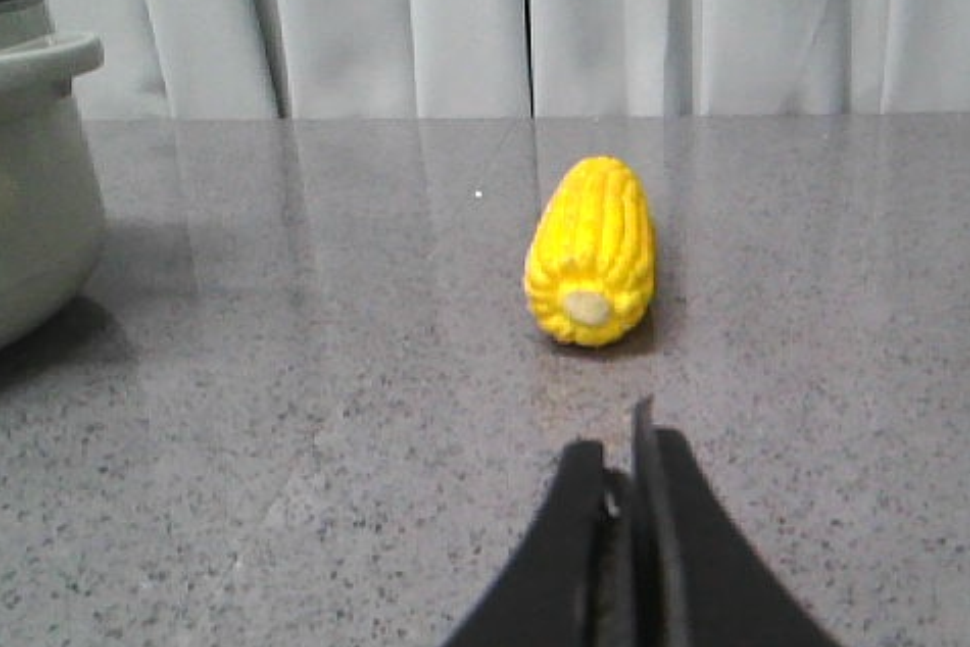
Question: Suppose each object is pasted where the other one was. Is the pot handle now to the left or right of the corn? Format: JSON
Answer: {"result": "right"}

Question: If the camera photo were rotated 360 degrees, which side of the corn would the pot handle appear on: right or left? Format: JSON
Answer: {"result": "left"}

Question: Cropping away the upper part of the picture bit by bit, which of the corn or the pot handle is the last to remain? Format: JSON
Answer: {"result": "the corn"}

